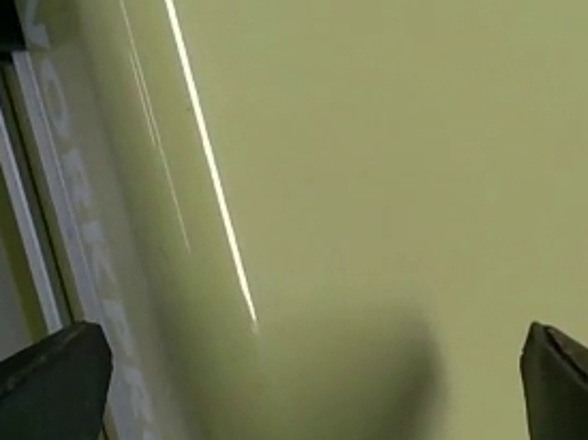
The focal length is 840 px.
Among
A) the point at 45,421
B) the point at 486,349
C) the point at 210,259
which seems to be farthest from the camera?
the point at 486,349

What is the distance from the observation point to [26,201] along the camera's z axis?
0.853ft

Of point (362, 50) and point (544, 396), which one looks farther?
point (362, 50)

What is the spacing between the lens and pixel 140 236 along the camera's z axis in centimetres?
15.9

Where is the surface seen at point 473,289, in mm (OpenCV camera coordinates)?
(38, 15, 174)

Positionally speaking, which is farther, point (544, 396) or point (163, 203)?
point (163, 203)

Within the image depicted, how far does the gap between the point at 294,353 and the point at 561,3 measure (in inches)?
4.00

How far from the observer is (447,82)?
17.4cm

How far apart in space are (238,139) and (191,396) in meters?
0.05

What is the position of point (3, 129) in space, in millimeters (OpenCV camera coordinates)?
(-88, -27, 260)

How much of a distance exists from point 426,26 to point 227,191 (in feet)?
0.18

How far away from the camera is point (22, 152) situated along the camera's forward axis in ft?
0.85

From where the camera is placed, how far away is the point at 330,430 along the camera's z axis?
0.16 m

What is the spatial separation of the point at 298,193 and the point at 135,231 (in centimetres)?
3.1

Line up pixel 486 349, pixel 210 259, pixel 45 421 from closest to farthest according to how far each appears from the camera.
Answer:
1. pixel 45 421
2. pixel 210 259
3. pixel 486 349

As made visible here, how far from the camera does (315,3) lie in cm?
16.2

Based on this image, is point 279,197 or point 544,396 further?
point 279,197

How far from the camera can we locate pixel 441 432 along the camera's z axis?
0.17 metres

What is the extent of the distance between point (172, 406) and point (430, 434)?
0.05 metres

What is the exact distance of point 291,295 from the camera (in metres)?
0.16

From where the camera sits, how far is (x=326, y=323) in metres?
0.16

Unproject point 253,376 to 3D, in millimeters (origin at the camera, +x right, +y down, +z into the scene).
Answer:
(-7, 29, 155)
